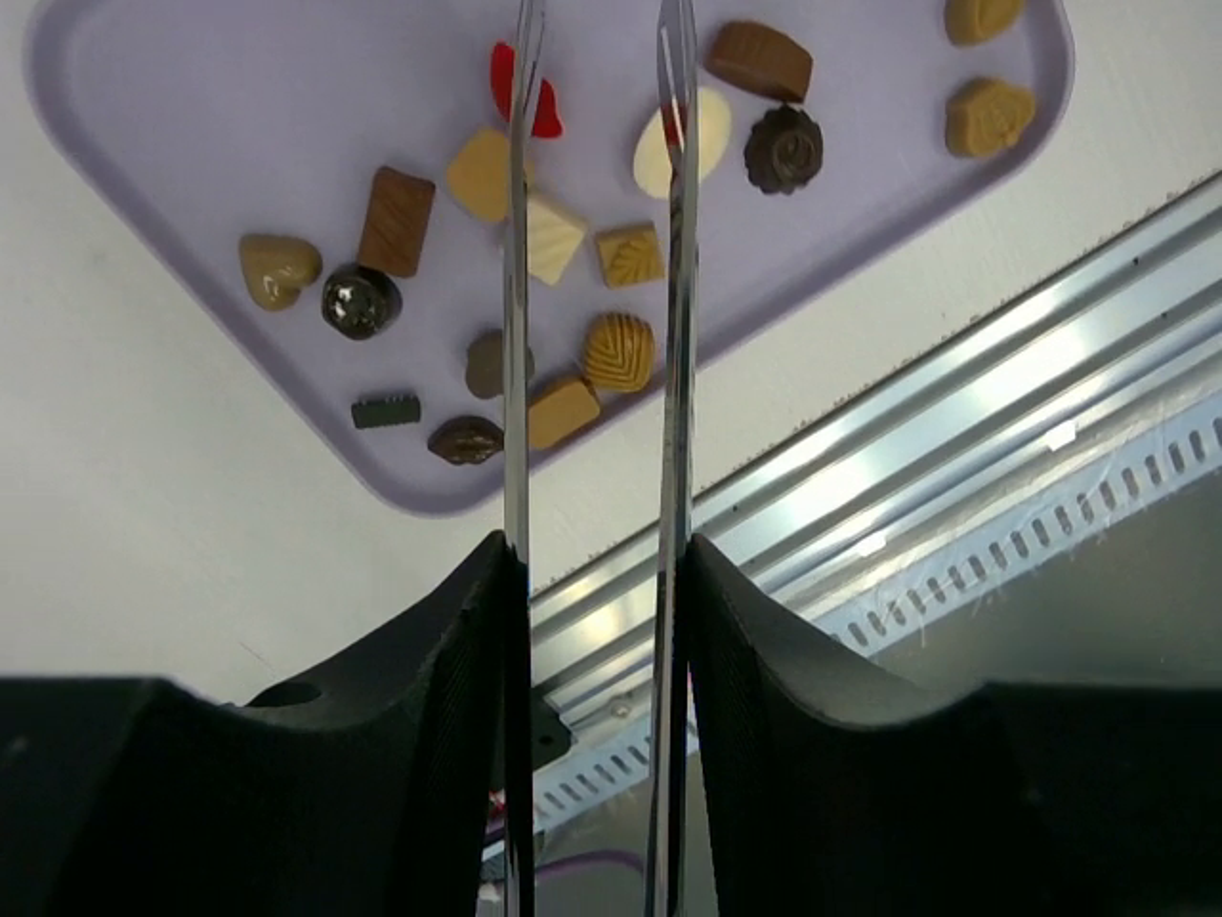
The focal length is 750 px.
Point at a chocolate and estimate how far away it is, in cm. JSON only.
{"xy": [615, 350], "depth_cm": 28.5}
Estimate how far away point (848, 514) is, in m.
0.345
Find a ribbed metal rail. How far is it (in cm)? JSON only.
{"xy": [917, 478], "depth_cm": 33.9}
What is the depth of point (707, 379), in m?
0.312
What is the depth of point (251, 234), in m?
0.273
